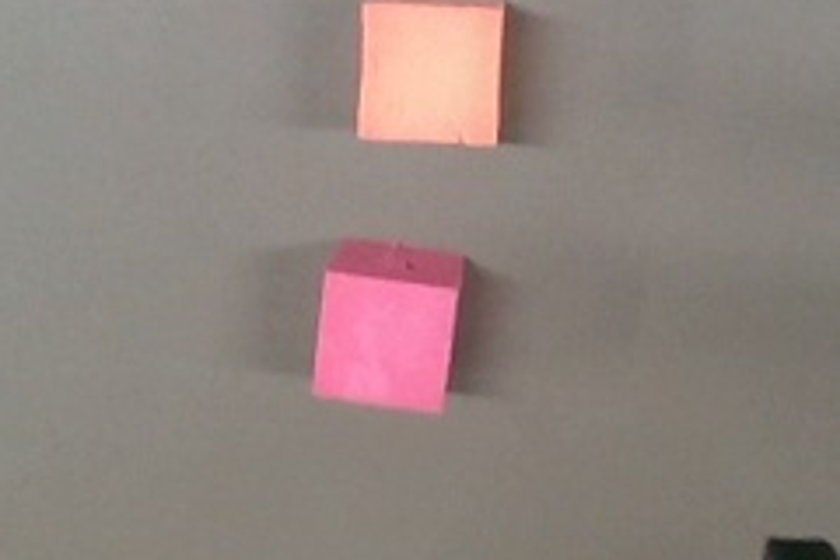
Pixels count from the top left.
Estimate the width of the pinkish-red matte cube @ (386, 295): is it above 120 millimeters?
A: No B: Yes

A

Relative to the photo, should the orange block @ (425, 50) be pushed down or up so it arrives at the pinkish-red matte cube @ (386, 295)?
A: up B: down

B

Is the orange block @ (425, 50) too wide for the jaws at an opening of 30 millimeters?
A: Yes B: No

A

